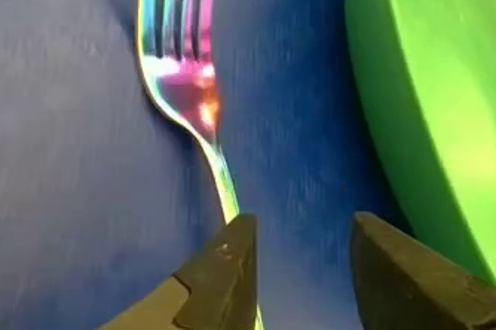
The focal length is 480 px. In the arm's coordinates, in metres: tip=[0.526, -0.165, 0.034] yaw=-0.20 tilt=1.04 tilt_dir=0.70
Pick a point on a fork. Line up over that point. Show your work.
Fork: at (184, 60)
Where the gripper would land: (222, 253)
Offset right in the image ≈ -0.017 m
Offset up in the image ≈ 0.051 m
Image right, in the arm's axes = (cos(yaw), sin(yaw)) = (cos(-0.20), sin(-0.20)) = (0.980, -0.199)
Image up, in the arm's axes = (-sin(yaw), cos(yaw)) = (0.199, 0.980)
Move = offset right · image right + offset up · image up = -0.017 · (0.980, -0.199) + 0.051 · (0.199, 0.980) = (-0.007, 0.053) m
Target = tip + move = (0.526, -0.165) + (-0.007, 0.053) = (0.519, -0.112) m
Length of the move = √((-0.007)² + 0.053²) = 0.053 m
Lined up to begin with (within 0.02 m)? 0.053 ≥ 0.02, so no
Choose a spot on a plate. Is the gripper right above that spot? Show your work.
Plate: at (474, 137)
Where the gripper would land: (222, 253)
Offset right in the image ≈ 0.158 m
Offset up in the image ≈ 0.080 m
Image right, in the arm's axes = (cos(yaw), sin(yaw)) = (cos(-0.20), sin(-0.20)) = (0.980, -0.199)
Image up, in the arm's axes = (-sin(yaw), cos(yaw)) = (0.199, 0.980)
Move = offset right · image right + offset up · image up = 0.158 · (0.980, -0.199) + 0.080 · (0.199, 0.980) = (0.171, 0.047) m
Target = tip + move = (0.526, -0.165) + (0.171, 0.047) = (0.697, -0.118) m
Length of the move = √(0.171² + 0.047²) = 0.177 m
Lined up (within 0.02 m)? 0.177 ≥ 0.02, so no
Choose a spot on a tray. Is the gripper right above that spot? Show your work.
Tray: at (489, 106)
Where the gripper would land: (222, 253)
Offset right in the image ≈ 0.182 m
Offset up in the image ≈ 0.105 m
Image right, in the arm's axes = (cos(yaw), sin(yaw)) = (cos(-0.20), sin(-0.20)) = (0.980, -0.199)
Image up, in the arm's axes = (-sin(yaw), cos(yaw)) = (0.199, 0.980)
Move = offset right · image right + offset up · image up = 0.182 · (0.980, -0.199) + 0.105 · (0.199, 0.980) = (0.199, 0.067) m
Target = tip + move = (0.526, -0.165) + (0.199, 0.067) = (0.725, -0.098) m
Length of the move = √(0.199² + 0.067²) = 0.210 m
Lined up (within 0.02 m)? 0.210 ≥ 0.02, so no
